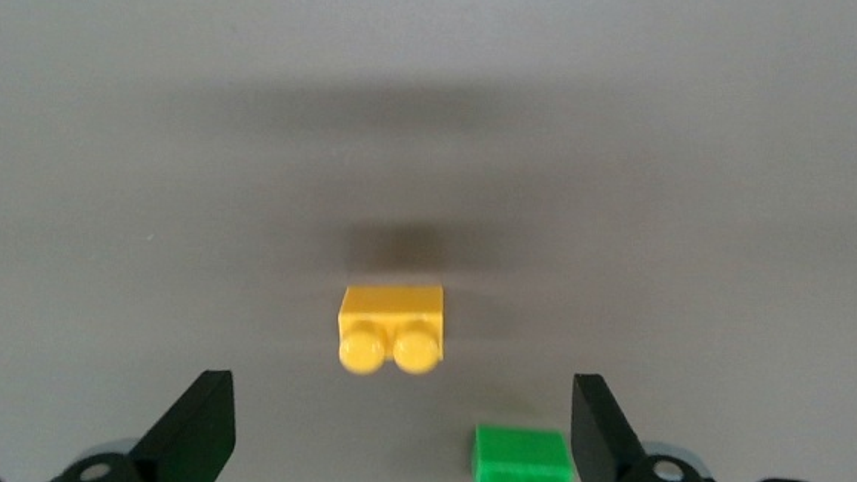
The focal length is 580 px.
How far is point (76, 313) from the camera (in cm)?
38.2
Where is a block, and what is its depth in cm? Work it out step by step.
Location: (386, 322)
Opposite edges: (340, 330), (442, 330)
Size in pixels = 442 - 340 = 102 px
Real size ≈ 6.1 cm
Distance = focal length · real size / size in pixels = 580 · 6.1 / 102 = 34.7 cm
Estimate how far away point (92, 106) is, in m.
0.341
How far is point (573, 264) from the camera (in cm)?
37.6
